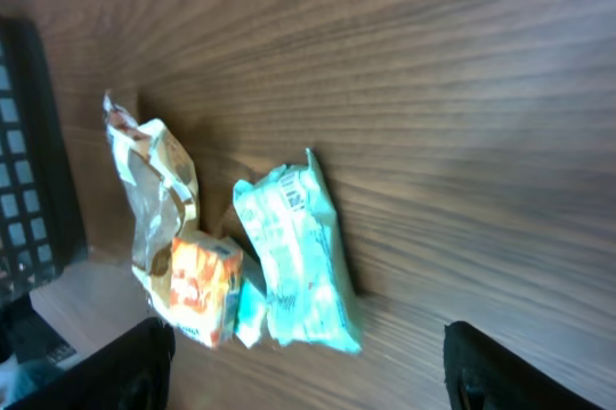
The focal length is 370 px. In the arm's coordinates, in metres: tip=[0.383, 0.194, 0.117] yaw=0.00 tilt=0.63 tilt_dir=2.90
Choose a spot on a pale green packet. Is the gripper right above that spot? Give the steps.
Pale green packet: pixel (285, 210)
Going straight down, the gripper lands at: (456, 217)
Gap right in the image ≈ -0.100 m
Gap up in the image ≈ -0.010 m
Image right, in the arm's axes = (cos(yaw), sin(yaw)) = (cos(0.00), sin(0.00)) = (1.000, 0.000)
Image up, in the arm's axes = (-sin(yaw), cos(yaw)) = (0.000, 1.000)
Move = gap right × image right + gap up × image up = -0.100 × (1.000, 0.000) + (-0.010) × (0.000, 1.000) = (-0.100, -0.010) m
New position = tip + move = (0.383, 0.194) + (-0.100, -0.010) = (0.283, 0.184) m
Length of the move = √((-0.100)² + (-0.010)²) = 0.100 m
Lined up (within 0.02 m)? 0.100 ≥ 0.02, so no
